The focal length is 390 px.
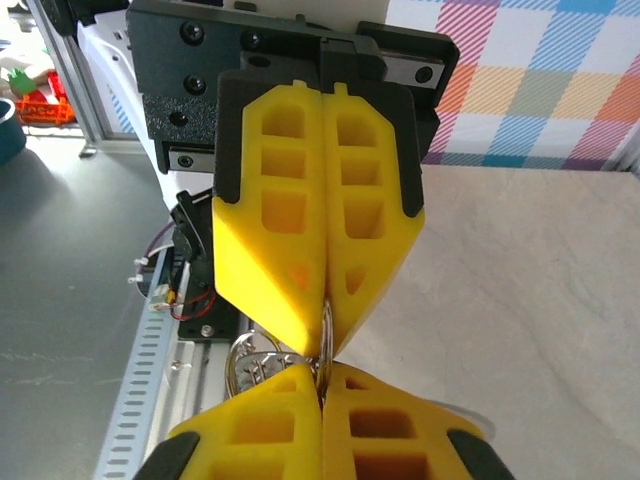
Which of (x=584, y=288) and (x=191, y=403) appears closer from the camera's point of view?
(x=191, y=403)

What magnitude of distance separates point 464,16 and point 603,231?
41.0 centimetres

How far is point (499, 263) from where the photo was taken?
574 millimetres

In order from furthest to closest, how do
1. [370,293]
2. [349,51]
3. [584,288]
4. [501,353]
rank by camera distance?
[584,288]
[501,353]
[349,51]
[370,293]

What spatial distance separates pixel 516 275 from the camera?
0.560 metres

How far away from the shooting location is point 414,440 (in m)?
0.061

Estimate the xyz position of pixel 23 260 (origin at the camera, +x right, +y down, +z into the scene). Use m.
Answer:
(-0.385, 0.025, 0.513)

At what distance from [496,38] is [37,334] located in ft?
2.488

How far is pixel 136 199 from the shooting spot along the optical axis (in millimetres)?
606

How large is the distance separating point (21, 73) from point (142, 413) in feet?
2.339

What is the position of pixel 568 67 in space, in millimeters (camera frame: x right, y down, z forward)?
(426, -293, 655)

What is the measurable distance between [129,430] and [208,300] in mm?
158

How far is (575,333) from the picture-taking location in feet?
1.650

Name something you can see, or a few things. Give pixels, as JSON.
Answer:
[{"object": "ring", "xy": [255, 362]}]

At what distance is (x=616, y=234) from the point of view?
2.089ft

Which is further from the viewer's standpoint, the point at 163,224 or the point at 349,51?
the point at 163,224

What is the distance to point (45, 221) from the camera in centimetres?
56.1

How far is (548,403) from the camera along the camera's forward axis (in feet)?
1.442
